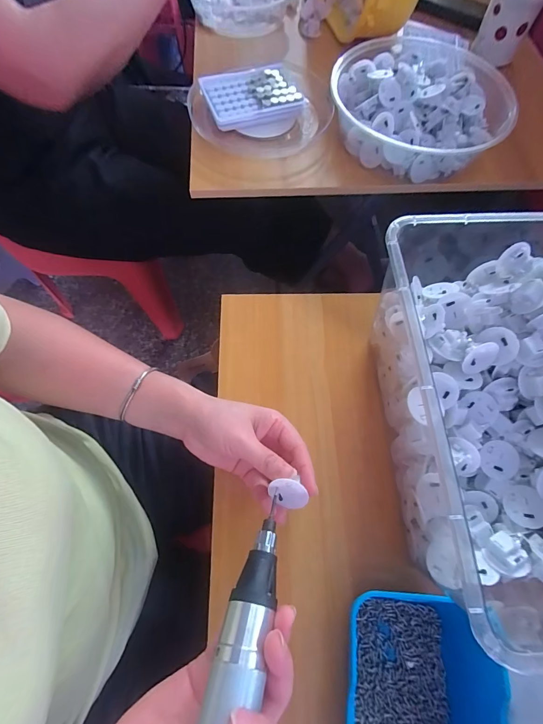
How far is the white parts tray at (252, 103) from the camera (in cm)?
46.5
